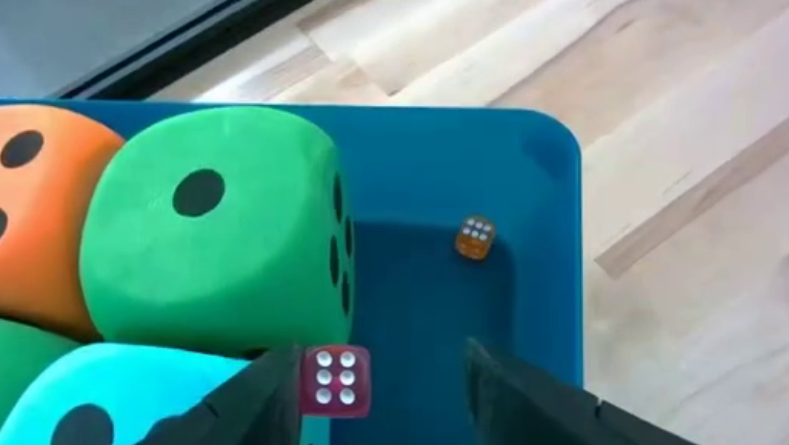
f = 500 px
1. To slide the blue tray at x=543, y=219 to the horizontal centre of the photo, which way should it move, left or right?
left
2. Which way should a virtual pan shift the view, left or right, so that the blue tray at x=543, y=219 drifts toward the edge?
left
